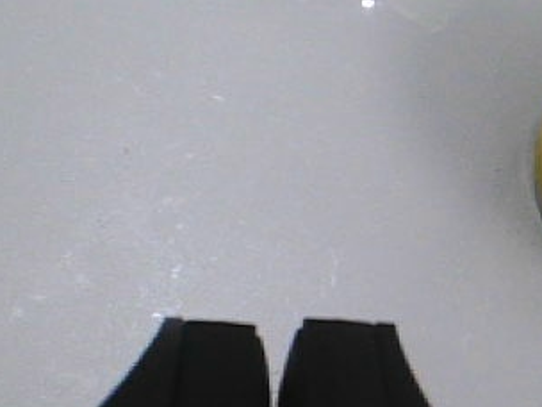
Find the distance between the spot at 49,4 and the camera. 491mm
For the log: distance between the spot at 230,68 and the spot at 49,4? 112mm
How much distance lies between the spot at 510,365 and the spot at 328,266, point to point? 86mm
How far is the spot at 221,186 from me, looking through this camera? 412mm
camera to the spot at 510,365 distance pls 362mm
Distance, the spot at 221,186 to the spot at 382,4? 177mm
